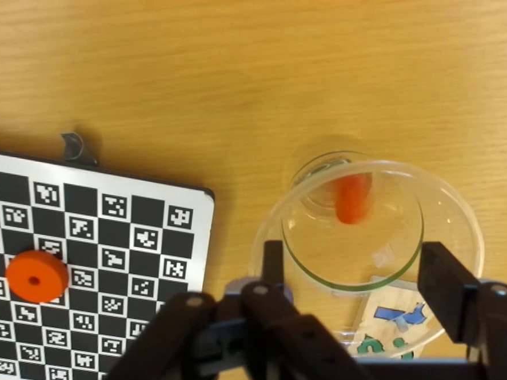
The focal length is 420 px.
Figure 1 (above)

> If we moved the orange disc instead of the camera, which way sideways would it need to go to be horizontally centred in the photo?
right
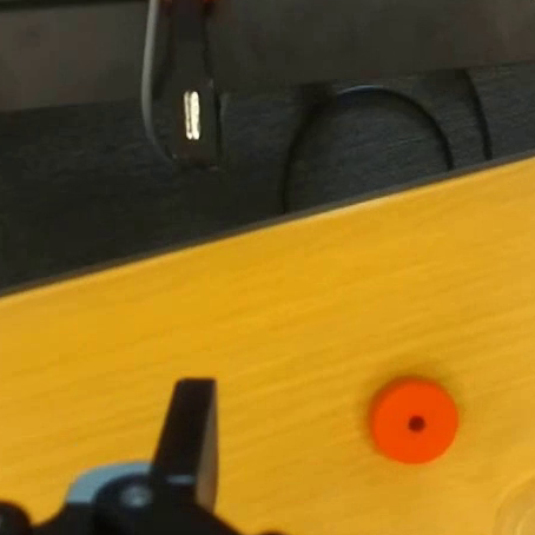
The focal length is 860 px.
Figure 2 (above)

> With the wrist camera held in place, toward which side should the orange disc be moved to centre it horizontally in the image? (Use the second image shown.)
left
